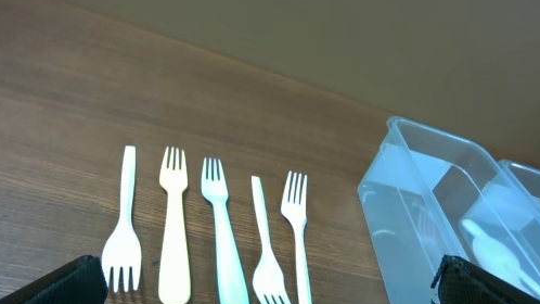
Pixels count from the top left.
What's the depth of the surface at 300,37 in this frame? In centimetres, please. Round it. 57 cm
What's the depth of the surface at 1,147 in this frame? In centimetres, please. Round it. 30 cm
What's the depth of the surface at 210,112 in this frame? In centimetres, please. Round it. 45 cm
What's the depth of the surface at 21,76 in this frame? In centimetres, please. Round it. 38 cm
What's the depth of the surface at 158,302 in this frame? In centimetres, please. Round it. 24 cm
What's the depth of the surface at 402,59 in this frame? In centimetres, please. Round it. 58 cm
